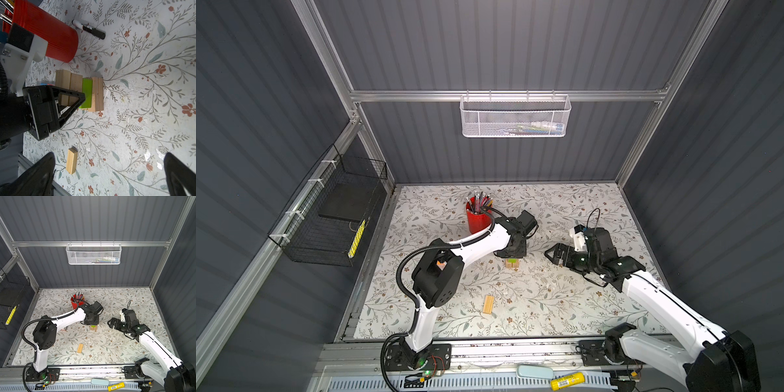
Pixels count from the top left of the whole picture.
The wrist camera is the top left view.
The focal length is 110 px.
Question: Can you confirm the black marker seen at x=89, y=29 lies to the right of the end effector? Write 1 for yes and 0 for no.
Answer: 0

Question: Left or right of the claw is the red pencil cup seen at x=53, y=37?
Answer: left

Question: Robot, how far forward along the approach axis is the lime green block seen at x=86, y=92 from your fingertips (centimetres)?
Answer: 15.6 centimetres

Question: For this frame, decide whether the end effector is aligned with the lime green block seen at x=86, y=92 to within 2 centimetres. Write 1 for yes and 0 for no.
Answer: 0

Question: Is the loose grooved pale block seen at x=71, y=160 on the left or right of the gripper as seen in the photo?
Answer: left

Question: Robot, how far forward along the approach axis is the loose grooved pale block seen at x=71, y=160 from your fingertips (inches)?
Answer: 5.5 inches

